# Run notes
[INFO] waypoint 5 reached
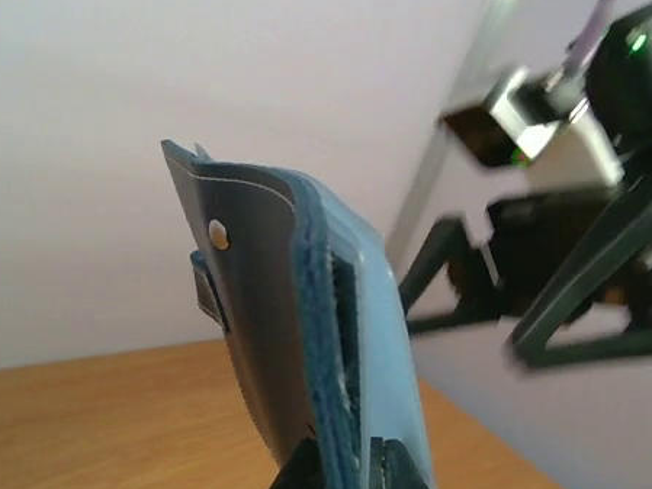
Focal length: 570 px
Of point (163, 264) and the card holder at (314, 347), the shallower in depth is the card holder at (314, 347).
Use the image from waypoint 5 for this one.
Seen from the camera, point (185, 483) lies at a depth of 21.7 inches.
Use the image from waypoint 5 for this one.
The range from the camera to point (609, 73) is 11.4 inches.
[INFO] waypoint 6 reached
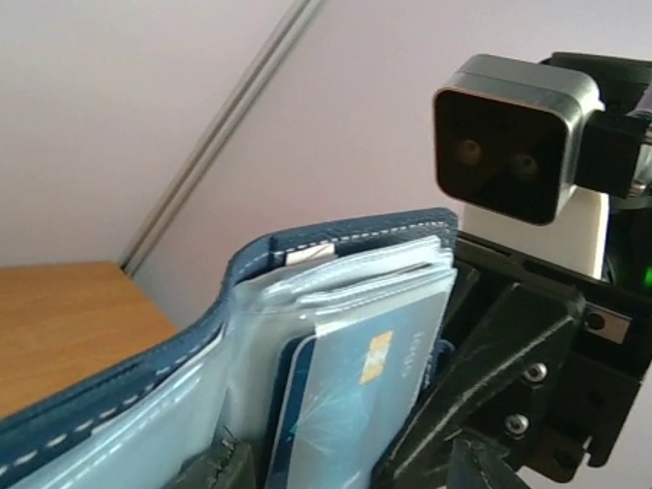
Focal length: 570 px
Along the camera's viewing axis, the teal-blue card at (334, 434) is 4.5 inches out.
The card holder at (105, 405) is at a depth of 2.6 inches.
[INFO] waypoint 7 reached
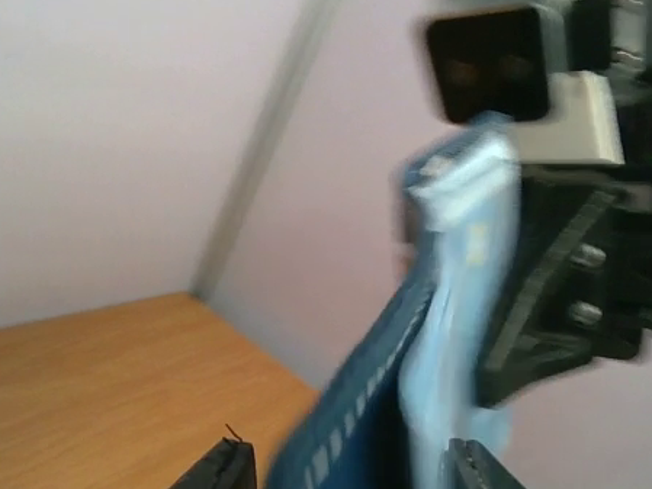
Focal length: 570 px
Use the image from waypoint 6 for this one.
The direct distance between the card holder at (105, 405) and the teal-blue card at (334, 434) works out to 2.3 inches.
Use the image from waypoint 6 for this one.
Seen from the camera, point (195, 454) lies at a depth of 3.3 inches.
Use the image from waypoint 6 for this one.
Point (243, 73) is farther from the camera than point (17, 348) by 8.5 inches.
